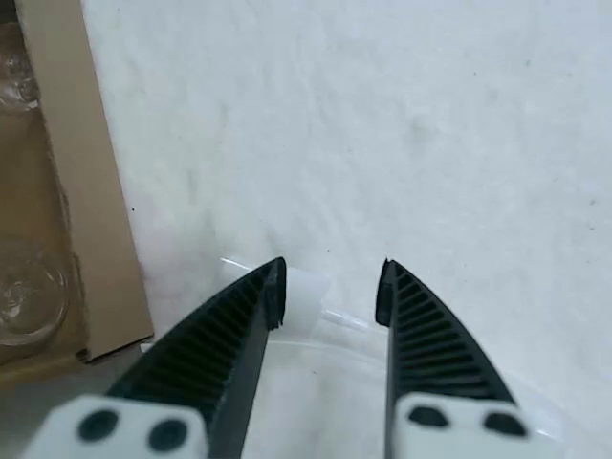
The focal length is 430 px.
does the camera sit more than 7 centimeters from the spot at pixel (575, 376)
Write 1 for yes and 0 for no.
=> 1
For the log: distance between the spot at pixel (508, 372) and the spot at pixel (446, 94)?
=> 11.8 centimeters
how far apart the spot at pixel (579, 109) and the spot at pixel (575, 376)
=> 11.1 centimeters
distance camera the spot at pixel (385, 236)
=> 18.0 centimeters
If I'm looking through this camera, how far away is the spot at pixel (508, 372)?
=> 17.1 centimeters
